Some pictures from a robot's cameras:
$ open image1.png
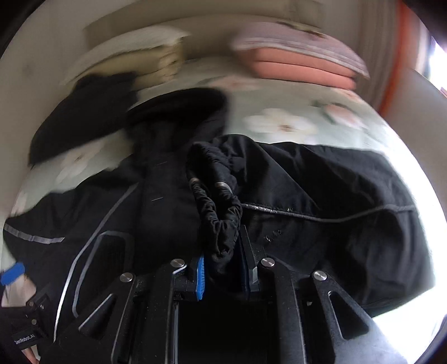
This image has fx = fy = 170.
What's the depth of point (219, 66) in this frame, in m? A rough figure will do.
Around 0.71 metres

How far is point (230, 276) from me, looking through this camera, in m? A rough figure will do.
Around 0.08 metres

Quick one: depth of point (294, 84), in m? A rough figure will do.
Around 0.56 metres

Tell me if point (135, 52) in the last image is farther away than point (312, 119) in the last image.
Yes

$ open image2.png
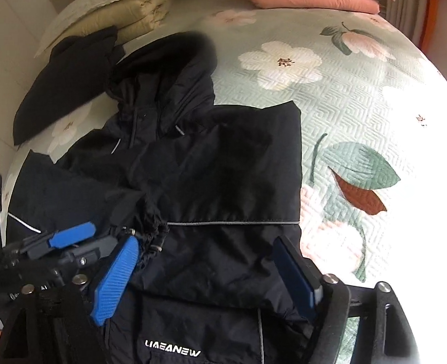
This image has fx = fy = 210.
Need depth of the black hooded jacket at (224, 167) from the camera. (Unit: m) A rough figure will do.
Around 0.26 metres

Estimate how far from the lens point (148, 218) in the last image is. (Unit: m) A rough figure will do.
Around 0.24 metres

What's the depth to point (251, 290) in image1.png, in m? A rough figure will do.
Around 0.06 metres

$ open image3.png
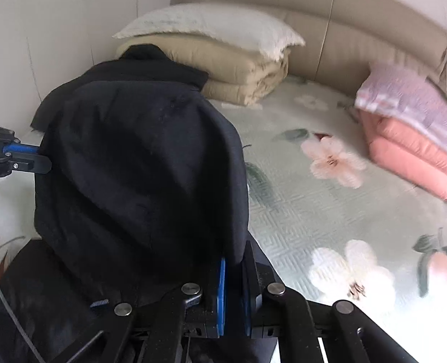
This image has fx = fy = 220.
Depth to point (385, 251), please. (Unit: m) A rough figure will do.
Around 0.35 metres

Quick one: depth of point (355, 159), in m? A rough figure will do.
Around 0.55 metres

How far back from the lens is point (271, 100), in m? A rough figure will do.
Around 0.74 metres

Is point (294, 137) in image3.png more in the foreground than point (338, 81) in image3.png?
Yes

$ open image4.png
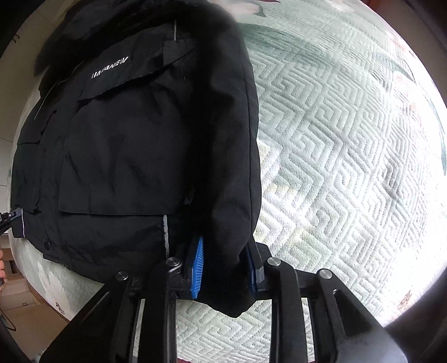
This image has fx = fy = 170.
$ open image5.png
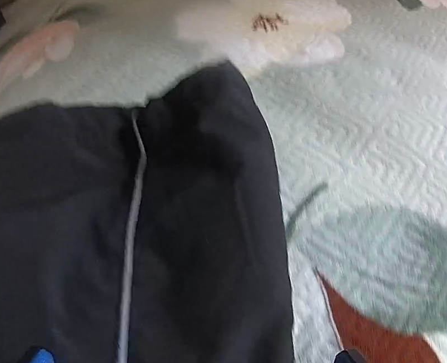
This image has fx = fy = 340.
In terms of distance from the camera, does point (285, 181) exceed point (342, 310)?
Yes

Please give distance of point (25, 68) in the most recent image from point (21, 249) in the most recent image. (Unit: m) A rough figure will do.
Around 0.38 metres

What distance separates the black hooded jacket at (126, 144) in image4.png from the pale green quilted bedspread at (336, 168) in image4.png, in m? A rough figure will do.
Around 0.29 metres

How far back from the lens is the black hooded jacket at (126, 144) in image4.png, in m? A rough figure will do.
Around 0.20 metres

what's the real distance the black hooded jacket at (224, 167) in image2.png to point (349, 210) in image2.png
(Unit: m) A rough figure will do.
Around 0.18 metres

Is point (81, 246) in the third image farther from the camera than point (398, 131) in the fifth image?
No

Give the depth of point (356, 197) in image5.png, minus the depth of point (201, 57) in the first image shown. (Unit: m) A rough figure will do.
-0.68 metres

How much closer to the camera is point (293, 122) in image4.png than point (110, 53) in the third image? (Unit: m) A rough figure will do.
1.09 metres

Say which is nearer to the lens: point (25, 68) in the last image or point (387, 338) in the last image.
Point (387, 338) in the last image

